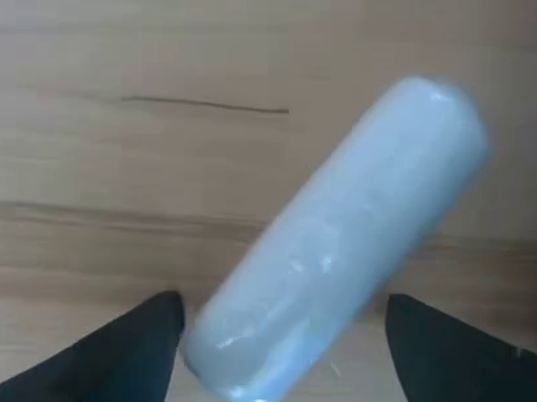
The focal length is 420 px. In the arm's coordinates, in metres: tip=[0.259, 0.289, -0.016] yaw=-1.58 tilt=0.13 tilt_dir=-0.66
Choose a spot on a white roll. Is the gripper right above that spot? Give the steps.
White roll: pixel (339, 243)
Where the gripper would land: (287, 306)
Gap right in the picture ≈ 0.008 m
Gap up in the picture ≈ 0.021 m
Picture right, in the arm's axes = (cos(yaw), sin(yaw)) = (cos(-1.58), sin(-1.58)) = (-0.009, -1.000)
Picture up, in the arm's axes = (-sin(yaw), cos(yaw)) = (1.000, -0.009)
Move = gap right · picture right + gap up · picture up = 0.008 · (-0.009, -1.000) + 0.021 · (1.000, -0.009) = (0.021, -0.008) m
Goal = tip + move = (0.259, 0.289) + (0.021, -0.008) = (0.280, 0.281) m
Distance to move = √(0.021² + (-0.008)²) = 0.022 m
Lined up (within 0.02 m)? 0.022 ≥ 0.02, so no
